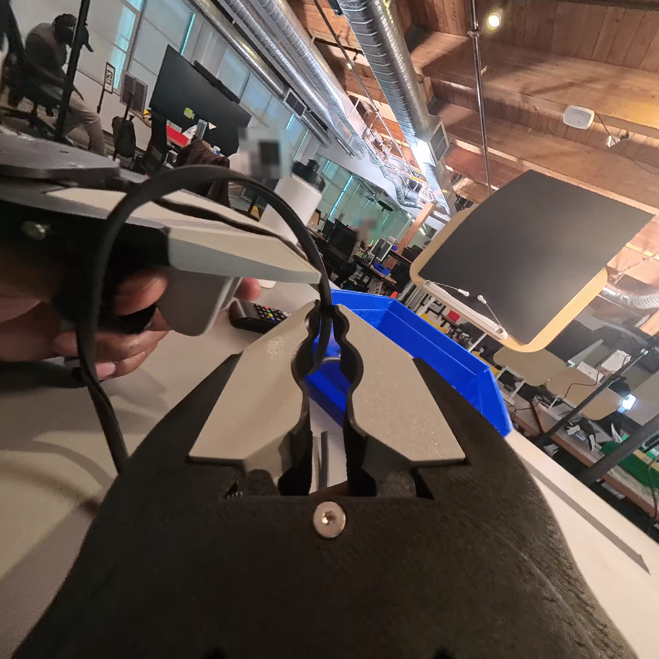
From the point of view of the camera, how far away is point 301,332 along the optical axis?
10.8 cm

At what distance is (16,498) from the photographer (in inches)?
4.63

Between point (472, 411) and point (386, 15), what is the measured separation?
3.74 m

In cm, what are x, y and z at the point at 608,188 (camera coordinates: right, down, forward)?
(341.8, -172.0, 338.4)

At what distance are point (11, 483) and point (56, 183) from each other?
0.422ft

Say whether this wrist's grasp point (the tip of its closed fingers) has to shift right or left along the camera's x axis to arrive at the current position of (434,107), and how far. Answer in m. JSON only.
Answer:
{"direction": "right", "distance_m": 1.715}

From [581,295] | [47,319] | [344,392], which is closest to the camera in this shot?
[47,319]

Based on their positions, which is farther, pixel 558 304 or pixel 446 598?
pixel 558 304

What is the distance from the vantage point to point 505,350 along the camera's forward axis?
1.72 meters

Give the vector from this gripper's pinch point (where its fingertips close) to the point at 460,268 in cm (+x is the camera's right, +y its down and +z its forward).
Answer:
(31.2, -13.1, 50.2)

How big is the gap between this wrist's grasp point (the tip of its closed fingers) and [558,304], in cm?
60.9

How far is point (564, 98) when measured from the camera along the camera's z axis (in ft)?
8.79

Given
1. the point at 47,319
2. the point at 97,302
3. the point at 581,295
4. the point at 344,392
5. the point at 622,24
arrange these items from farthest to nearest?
the point at 622,24 > the point at 581,295 > the point at 344,392 > the point at 47,319 > the point at 97,302

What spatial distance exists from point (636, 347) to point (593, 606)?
6.206ft

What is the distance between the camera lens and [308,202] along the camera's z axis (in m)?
0.45

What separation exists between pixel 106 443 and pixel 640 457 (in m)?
2.51

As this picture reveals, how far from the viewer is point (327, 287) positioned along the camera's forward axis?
5.42 inches

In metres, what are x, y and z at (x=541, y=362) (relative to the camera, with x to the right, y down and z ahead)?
(1.283, 0.203, 1.673)

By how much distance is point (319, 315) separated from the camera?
0.13 m

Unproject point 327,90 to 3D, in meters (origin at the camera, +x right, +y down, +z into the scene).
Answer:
(-0.028, -4.301, 4.981)

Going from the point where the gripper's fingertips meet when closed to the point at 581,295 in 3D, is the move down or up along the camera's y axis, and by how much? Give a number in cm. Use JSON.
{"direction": "up", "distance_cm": 5.2}

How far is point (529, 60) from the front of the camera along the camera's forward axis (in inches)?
111.30

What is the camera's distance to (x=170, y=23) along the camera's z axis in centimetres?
466.6

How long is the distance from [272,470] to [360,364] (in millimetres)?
42

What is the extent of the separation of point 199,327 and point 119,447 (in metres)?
0.08

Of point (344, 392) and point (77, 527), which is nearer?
point (77, 527)

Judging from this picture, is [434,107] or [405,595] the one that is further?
[434,107]
